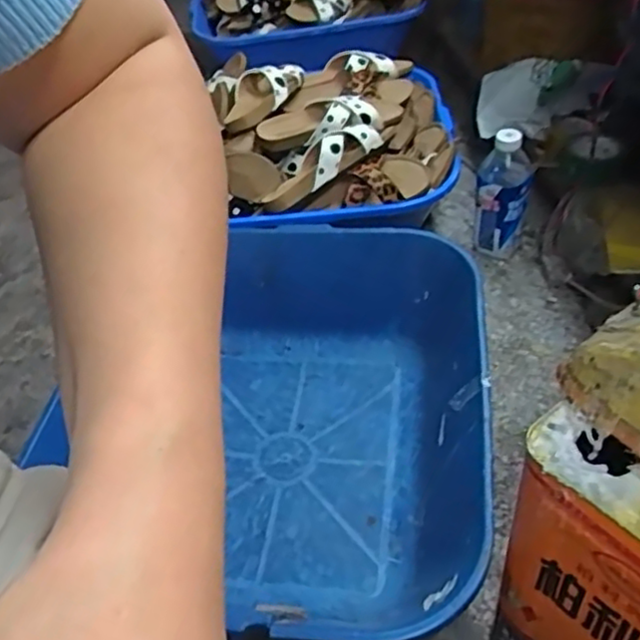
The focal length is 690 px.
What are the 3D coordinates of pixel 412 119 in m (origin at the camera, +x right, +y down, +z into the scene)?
(0.170, -0.371, 1.267)

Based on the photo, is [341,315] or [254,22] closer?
[341,315]

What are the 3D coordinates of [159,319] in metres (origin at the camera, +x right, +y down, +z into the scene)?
(-0.048, 0.000, 0.205)

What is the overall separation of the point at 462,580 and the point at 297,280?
1.917 feet

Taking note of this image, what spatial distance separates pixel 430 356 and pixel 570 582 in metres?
0.495

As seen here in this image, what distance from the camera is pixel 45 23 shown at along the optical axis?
0.223 meters

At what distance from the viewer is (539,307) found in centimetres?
113.9

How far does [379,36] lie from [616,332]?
4.479 ft

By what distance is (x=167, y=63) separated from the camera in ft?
0.910

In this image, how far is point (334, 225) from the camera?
106.6cm

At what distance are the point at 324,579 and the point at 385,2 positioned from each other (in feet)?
4.853

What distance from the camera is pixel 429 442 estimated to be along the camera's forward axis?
91.8 centimetres

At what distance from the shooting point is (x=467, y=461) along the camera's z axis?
783 mm

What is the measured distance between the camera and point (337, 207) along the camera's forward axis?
1096 millimetres

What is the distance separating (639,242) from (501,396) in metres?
0.307

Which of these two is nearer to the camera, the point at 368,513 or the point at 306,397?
the point at 368,513

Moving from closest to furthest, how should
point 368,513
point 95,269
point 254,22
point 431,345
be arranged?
point 95,269, point 368,513, point 431,345, point 254,22

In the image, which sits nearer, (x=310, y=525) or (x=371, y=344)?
(x=310, y=525)

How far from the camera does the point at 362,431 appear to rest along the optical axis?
99.6cm

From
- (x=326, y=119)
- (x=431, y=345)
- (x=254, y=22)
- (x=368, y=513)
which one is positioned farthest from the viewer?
(x=254, y=22)

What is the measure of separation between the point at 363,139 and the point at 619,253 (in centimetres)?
43.4

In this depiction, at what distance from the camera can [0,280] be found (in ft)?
4.369

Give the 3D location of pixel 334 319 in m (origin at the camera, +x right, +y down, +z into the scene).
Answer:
(0.023, -0.001, 1.108)
